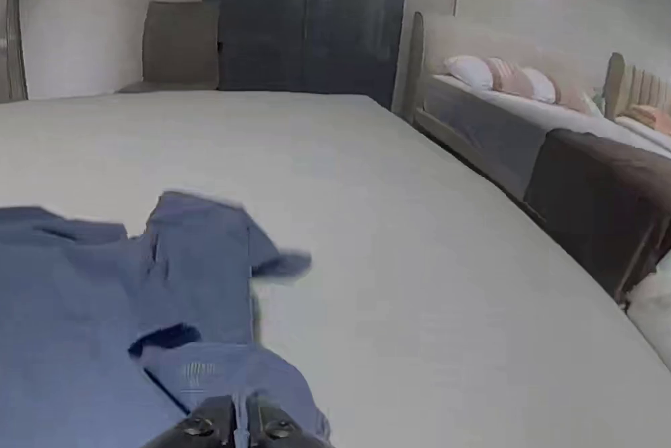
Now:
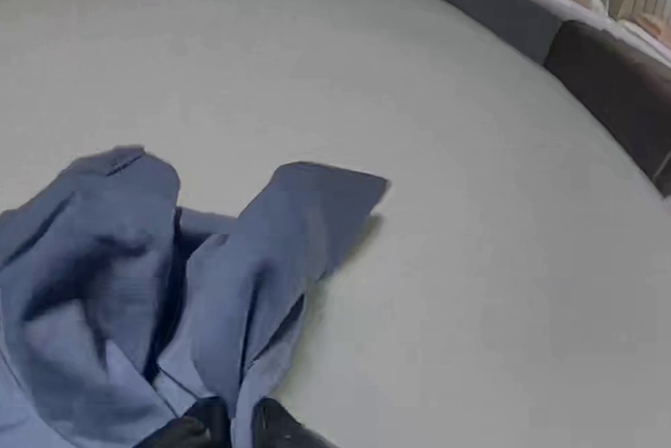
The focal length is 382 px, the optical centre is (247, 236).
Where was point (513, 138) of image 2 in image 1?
[441, 236]
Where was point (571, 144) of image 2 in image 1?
[494, 236]
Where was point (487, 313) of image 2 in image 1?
[392, 326]
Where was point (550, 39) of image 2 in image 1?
[536, 153]
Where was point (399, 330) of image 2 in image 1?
[336, 329]
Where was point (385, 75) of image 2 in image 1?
[356, 201]
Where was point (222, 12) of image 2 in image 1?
[250, 155]
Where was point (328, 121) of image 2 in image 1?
[312, 231]
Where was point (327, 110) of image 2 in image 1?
[312, 224]
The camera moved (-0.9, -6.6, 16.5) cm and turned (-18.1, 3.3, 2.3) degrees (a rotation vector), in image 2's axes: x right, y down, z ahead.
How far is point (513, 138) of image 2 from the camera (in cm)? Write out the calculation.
In image 1: (441, 236)
Lens distortion: too large to triangulate
Depth ≈ 26.6 cm
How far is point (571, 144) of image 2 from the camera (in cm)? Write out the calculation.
In image 1: (494, 236)
Lens distortion: too large to triangulate
Depth ≈ 27.6 cm
